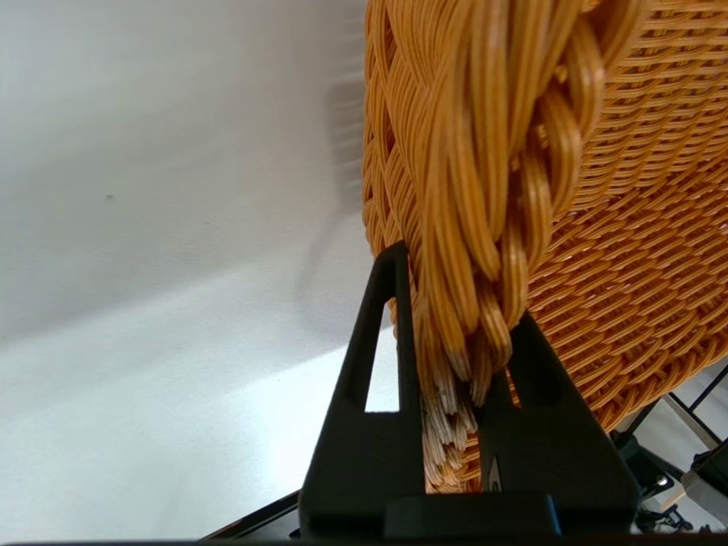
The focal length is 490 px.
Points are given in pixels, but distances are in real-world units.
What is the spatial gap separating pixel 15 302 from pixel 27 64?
7.6 centimetres

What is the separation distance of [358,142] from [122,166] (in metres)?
0.075

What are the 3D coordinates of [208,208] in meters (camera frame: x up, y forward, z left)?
(0.021, 0.168, 0.051)

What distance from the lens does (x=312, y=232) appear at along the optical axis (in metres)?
0.194

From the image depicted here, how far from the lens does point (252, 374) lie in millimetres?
235

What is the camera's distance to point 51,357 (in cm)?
18.1

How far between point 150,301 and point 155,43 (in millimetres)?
90

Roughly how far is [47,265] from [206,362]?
0.077 m

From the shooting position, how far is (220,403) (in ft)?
0.783

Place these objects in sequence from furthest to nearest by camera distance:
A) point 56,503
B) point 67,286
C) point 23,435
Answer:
point 56,503 > point 23,435 > point 67,286

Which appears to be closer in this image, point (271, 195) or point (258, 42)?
point (258, 42)

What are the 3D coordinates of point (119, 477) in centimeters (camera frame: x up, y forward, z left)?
(-9.9, 24.3, 11.7)

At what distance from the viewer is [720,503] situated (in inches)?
25.50

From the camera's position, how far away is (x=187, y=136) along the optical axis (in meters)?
0.149

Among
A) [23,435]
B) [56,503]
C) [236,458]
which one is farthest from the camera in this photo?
[236,458]

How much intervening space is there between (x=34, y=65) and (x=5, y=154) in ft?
0.084

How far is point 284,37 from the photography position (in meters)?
0.142

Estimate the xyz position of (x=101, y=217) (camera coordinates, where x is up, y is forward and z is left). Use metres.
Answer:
(0.017, 0.155, 0.079)

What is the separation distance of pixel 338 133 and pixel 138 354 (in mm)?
116

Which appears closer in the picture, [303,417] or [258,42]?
[258,42]

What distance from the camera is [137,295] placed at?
0.587ft

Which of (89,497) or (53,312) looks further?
(89,497)

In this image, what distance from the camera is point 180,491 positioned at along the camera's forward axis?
0.274 meters
